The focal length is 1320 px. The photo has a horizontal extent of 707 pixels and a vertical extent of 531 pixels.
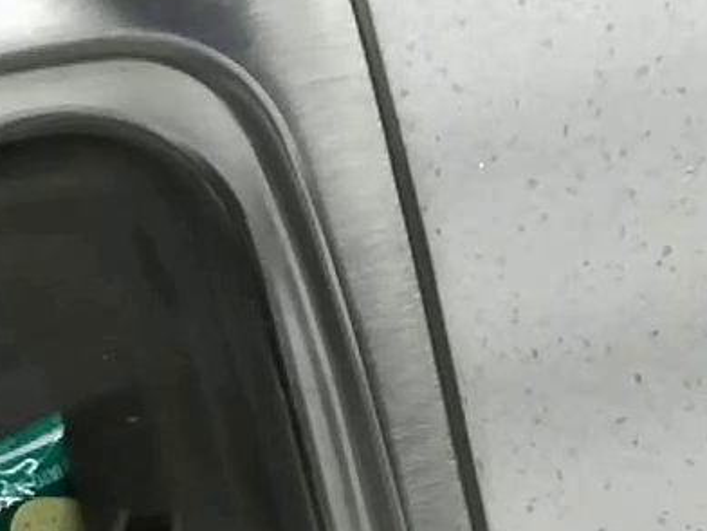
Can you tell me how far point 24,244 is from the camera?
499 millimetres

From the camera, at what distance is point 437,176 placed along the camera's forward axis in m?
0.396

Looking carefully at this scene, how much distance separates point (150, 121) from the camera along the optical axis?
14.84 inches

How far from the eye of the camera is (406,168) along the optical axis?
0.393 metres

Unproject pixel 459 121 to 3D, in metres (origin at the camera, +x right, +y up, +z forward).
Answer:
(0.030, 0.041, 0.394)

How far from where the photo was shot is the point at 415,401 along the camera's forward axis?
0.407m

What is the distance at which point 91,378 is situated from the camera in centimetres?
51.6

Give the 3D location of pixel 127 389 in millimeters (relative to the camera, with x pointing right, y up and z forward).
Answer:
(-91, -50, 520)

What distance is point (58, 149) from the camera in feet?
1.595

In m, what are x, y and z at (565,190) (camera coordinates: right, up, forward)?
(0.064, 0.022, 0.406)

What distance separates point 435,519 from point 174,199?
0.428 ft

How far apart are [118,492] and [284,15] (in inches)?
9.38

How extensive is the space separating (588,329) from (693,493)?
7.2 cm

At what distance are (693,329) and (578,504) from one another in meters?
0.068

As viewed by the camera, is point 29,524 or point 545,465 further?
point 29,524

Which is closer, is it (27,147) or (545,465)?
(545,465)

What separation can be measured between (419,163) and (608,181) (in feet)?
0.197

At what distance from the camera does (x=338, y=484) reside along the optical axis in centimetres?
41.2

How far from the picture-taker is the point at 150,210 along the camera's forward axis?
501 mm

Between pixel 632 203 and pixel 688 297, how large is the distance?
0.124 ft
